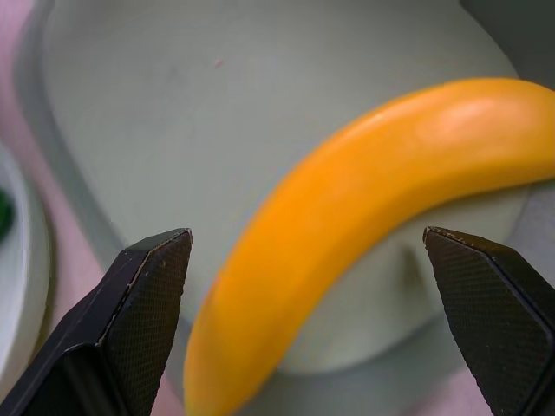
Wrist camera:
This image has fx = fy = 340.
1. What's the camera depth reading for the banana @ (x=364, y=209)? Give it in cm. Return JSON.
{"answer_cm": 9.6}
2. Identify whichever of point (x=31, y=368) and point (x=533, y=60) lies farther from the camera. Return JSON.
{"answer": "point (x=533, y=60)"}
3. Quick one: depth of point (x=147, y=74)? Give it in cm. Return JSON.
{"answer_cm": 17.6}
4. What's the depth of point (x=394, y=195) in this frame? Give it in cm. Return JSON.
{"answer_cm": 9.5}
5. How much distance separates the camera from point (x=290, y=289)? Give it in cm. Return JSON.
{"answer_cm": 9.8}
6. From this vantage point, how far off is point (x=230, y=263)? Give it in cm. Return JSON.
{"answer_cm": 11.0}
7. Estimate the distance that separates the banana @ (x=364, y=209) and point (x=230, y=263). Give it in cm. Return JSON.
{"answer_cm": 4.6}
